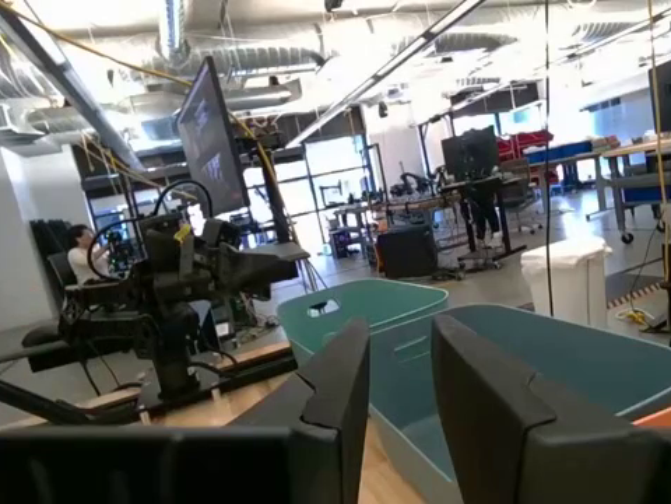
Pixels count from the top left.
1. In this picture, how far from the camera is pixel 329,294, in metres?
0.807
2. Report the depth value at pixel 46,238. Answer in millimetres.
5160
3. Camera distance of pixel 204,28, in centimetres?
396.9
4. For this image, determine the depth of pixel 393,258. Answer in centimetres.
540.0
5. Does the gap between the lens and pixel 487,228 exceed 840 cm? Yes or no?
no
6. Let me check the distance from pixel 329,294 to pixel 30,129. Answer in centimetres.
485.9
